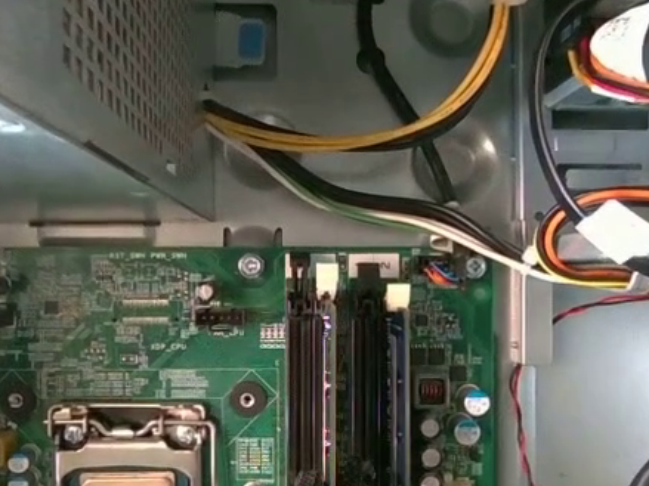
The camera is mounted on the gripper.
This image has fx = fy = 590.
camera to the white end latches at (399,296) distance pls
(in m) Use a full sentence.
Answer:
The distance between the camera and the white end latches at (399,296) comes out to 0.173 meters.
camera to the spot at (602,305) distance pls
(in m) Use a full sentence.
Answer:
The distance between the camera and the spot at (602,305) comes out to 0.207 meters.
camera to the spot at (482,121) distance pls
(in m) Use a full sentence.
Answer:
The distance between the camera and the spot at (482,121) comes out to 0.204 meters.
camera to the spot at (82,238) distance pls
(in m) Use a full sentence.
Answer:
The distance between the camera and the spot at (82,238) comes out to 0.189 meters.
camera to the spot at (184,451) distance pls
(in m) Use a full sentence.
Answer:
The distance between the camera and the spot at (184,451) comes out to 0.180 meters.
